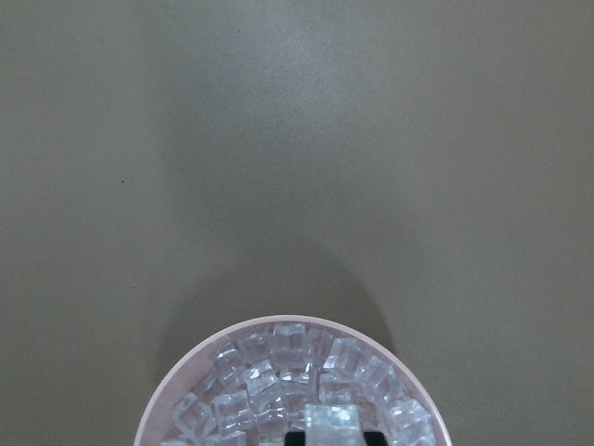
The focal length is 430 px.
1. Could you estimate how far the surface at column 574, row 188 is from the camera? I need it in millimeters.
Approximately 356 mm.
2. Is the surface at column 100, row 394 less than 160 mm from the camera? (yes/no)
no
3. How far is the surface at column 535, row 318 from where the picture was taken? I need it in millimeters.
I'd say 348 mm.
